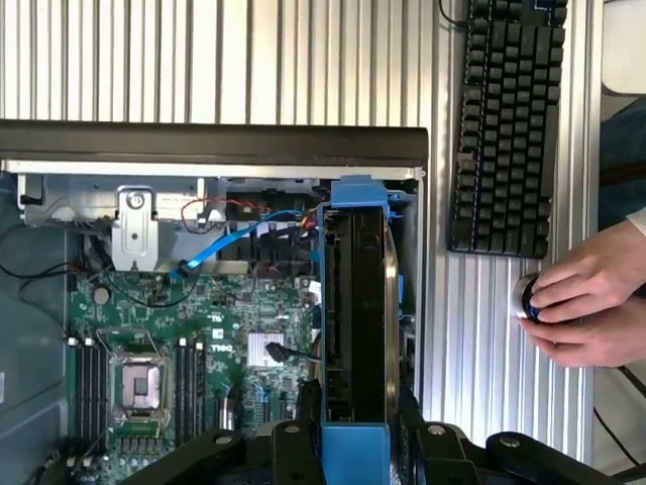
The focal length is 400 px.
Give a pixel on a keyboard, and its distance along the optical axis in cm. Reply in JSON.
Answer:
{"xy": [506, 122], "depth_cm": 49.0}

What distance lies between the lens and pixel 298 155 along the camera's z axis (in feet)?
1.139

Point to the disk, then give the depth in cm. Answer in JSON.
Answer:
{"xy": [353, 303], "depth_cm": 13.1}

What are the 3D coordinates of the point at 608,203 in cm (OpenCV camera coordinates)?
(38.4, -5.9, 52.8)

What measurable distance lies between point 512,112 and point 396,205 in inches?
8.71

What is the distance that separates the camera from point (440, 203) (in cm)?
52.0

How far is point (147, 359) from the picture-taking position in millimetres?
495

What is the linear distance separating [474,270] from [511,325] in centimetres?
8.9

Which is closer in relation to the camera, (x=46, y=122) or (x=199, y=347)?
(x=46, y=122)

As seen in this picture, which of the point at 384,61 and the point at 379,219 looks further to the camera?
the point at 384,61

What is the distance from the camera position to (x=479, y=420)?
20.78 inches

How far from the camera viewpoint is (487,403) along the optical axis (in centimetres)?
52.8

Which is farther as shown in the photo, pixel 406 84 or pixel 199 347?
pixel 406 84

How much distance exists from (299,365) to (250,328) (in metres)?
0.076

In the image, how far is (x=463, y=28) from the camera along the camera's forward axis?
515 mm

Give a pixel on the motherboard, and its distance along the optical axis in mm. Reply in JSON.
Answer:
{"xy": [202, 344], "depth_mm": 484}

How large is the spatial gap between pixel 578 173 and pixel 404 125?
0.793ft

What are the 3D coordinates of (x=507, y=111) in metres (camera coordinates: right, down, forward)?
(0.228, -0.167, 0.486)

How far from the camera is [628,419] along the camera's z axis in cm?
141.9

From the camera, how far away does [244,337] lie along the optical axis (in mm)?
501
